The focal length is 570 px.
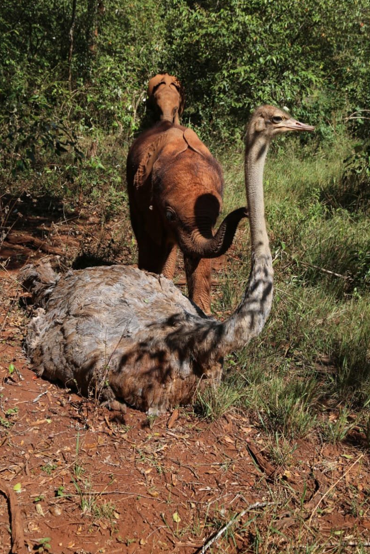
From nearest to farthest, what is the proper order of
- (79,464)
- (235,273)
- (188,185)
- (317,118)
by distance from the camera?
(79,464), (188,185), (235,273), (317,118)

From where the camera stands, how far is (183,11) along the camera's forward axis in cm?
1026

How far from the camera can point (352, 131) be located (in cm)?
1120

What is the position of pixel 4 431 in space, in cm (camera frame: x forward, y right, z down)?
(375, -119, 102)

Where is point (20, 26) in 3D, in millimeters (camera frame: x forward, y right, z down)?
(10229, -2942, -4490)

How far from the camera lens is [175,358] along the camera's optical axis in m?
3.95

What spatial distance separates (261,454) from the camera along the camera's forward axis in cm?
379

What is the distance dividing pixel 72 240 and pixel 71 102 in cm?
319

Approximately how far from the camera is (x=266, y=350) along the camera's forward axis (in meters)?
4.79

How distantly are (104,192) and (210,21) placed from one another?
4085 millimetres

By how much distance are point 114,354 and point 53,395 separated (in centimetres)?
59

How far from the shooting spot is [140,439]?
3.83 meters

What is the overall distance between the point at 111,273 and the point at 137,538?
228cm

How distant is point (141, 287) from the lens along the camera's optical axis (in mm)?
4679

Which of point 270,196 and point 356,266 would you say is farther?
point 270,196

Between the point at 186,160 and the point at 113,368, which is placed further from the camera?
the point at 186,160

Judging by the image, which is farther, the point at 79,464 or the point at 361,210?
the point at 361,210

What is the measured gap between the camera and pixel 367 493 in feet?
11.6

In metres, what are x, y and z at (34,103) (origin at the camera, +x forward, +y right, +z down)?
(7.26, -1.91, -2.21)

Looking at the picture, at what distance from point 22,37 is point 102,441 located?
28.9 ft

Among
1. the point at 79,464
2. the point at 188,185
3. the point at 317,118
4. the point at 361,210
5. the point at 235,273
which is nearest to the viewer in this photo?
the point at 79,464

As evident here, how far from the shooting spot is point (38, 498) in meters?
3.25

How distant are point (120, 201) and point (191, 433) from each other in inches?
194
